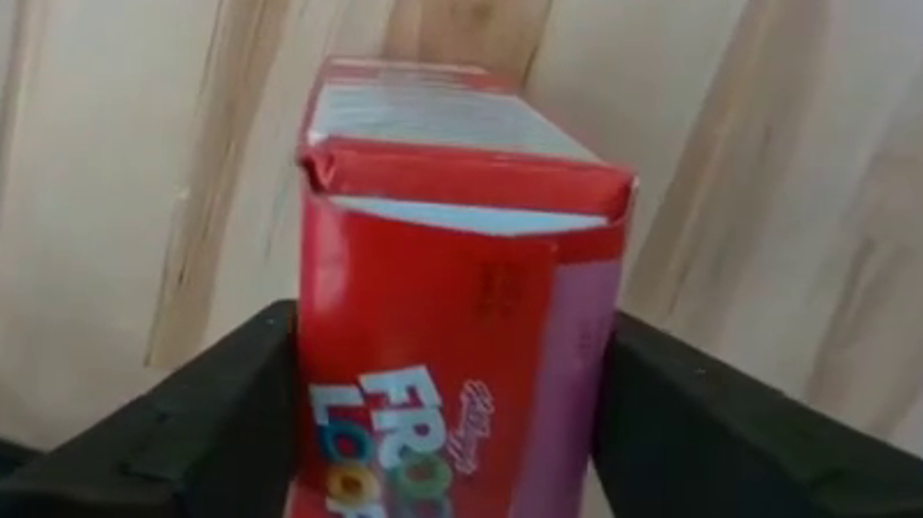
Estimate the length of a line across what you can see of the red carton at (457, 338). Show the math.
Physical size ≈ 3.6 cm
Endpoints: (300, 333), (605, 343)
Apparent size = √((605 - 300)² + (343 - 333)²) = 305 px
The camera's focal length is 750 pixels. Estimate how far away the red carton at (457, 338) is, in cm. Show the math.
Distance = focal length × physical size / apparent size = 750 × 3.6 / 305 = 8.9 cm
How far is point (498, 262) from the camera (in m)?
0.081
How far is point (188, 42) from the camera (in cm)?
21.1
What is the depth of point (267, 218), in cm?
22.5
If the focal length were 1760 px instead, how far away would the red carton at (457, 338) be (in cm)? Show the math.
Distance = focal length × physical size / apparent size = 1760 × 3.6 / 305 = 20.8 cm
